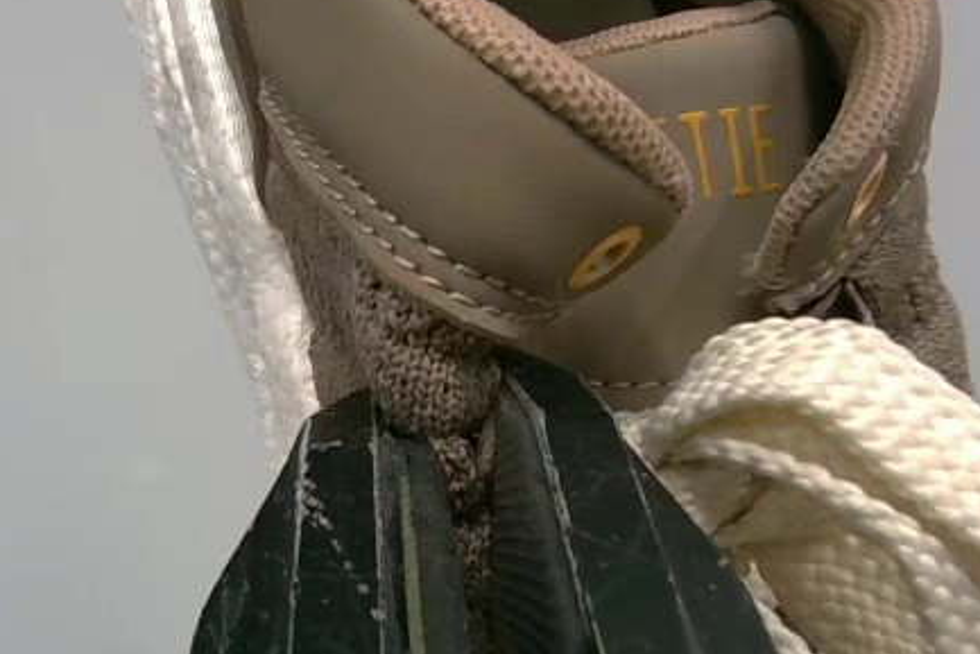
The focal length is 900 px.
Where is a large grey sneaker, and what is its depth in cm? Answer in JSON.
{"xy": [569, 80], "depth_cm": 6.9}
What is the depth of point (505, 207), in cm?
7.2
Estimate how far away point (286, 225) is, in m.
0.104
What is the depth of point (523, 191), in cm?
7.1
